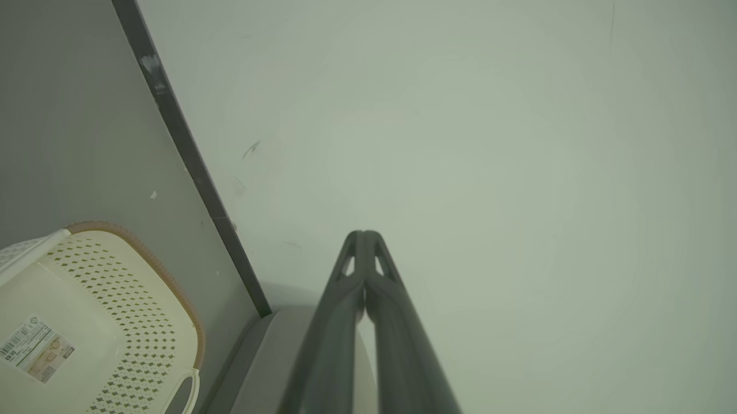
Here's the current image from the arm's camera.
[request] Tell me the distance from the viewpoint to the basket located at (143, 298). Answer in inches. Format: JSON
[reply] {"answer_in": 16.2}
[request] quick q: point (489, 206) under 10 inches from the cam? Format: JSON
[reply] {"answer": false}
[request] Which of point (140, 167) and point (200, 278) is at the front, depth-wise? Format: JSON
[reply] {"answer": "point (140, 167)"}
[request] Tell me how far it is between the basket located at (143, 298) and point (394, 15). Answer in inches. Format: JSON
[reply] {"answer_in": 23.6}
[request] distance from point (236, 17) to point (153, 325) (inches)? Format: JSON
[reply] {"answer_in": 21.3}
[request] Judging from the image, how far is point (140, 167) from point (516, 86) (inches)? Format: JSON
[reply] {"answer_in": 27.6}
